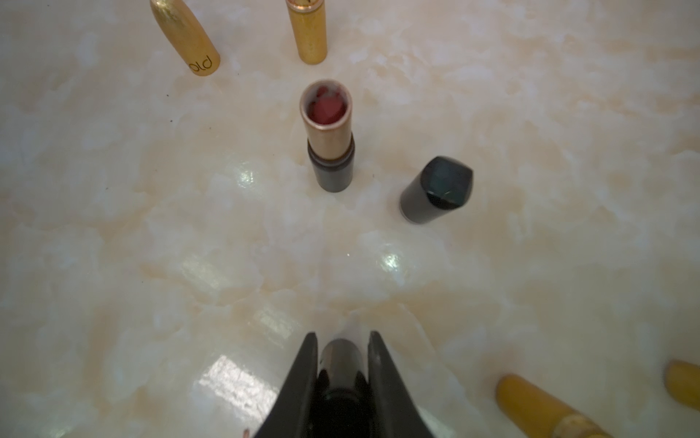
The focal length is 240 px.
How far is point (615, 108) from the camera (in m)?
0.142
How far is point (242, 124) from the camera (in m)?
0.142
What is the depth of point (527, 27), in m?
0.153
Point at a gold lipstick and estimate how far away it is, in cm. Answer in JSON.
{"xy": [178, 23], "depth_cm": 12.2}
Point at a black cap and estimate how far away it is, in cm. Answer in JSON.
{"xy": [436, 193], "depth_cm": 9.2}
